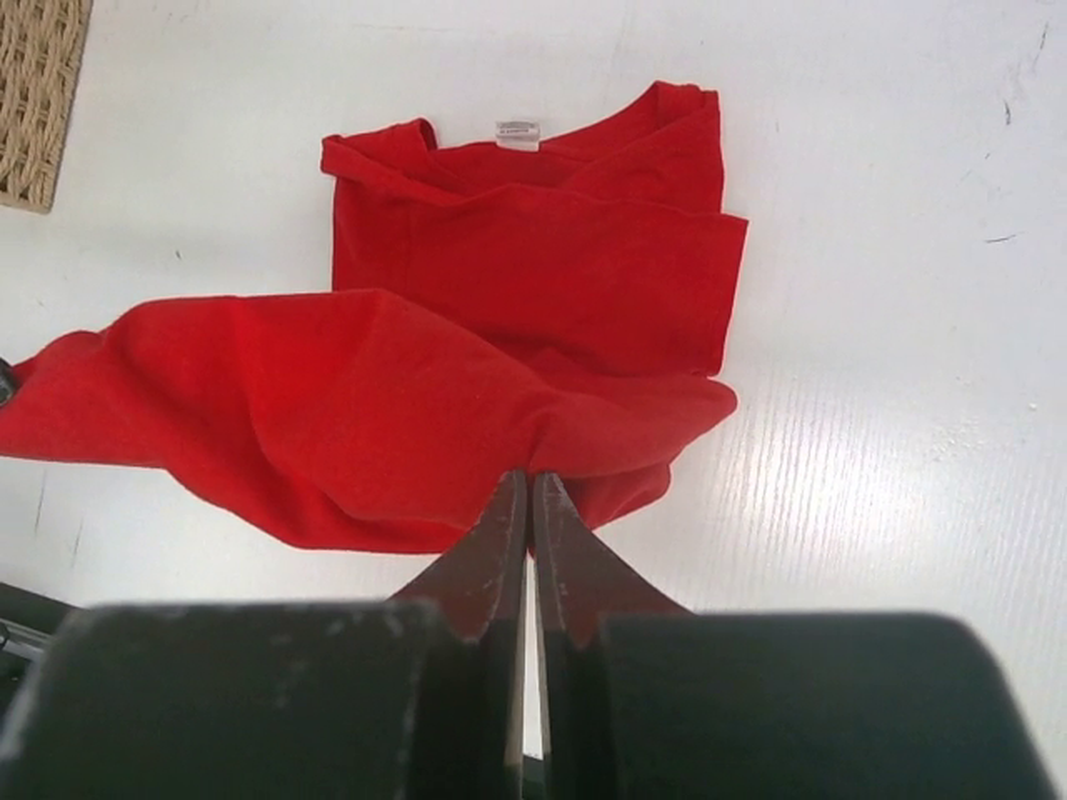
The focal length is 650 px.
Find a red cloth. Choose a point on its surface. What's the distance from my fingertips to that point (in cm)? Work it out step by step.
Where the fingertips would meet: pixel (529, 485), depth ≈ 14.9 cm
Red cloth: pixel (524, 312), depth ≈ 38.7 cm
Ahead = object depth - fingertip depth = 38.7 - 14.9 = 23.8 cm
Right of the fingertips ≈ -0.5 cm
Down from the fingertips ≈ -7.5 cm
Distance = √(ahead² + right² + down²) = √(23.8² + (-0.5)² + (-7.5)²) = 25.0 cm
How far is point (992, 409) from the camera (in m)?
0.346
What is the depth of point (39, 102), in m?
0.480
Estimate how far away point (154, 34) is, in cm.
48.2
